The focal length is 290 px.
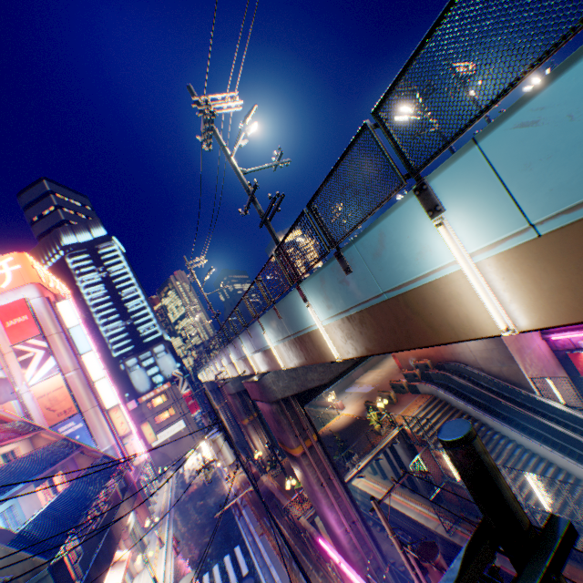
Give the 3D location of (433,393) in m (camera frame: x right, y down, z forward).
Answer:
(11.56, 8.29, 23.78)

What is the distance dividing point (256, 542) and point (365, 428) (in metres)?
11.2

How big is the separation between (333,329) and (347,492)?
13452mm

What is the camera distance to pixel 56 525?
47.0 feet

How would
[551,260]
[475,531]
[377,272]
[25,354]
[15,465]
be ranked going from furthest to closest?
[25,354] > [15,465] > [377,272] > [551,260] > [475,531]

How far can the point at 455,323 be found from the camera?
4.89 meters

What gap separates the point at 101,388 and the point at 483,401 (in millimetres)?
37955

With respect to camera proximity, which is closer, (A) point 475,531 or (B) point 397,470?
(A) point 475,531

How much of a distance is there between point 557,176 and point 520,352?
81.1 ft

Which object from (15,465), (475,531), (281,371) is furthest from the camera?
(15,465)

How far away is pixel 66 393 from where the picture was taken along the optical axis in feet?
97.7

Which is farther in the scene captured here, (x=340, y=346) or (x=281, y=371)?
(x=281, y=371)

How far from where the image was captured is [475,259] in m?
4.16

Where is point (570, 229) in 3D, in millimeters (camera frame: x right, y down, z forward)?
(3047, -681, 3182)

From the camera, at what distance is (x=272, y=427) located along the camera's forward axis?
682 inches

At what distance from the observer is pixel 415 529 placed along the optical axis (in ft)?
70.9

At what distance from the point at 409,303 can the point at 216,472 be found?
3820 centimetres

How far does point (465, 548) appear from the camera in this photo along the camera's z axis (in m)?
1.68

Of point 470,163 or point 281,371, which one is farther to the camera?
point 281,371

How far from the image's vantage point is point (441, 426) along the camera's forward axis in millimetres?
1758

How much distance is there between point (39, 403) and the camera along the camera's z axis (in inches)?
1136

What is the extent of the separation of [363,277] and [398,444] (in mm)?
21607

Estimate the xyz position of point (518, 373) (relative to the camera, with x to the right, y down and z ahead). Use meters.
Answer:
(17.02, 6.11, 21.83)
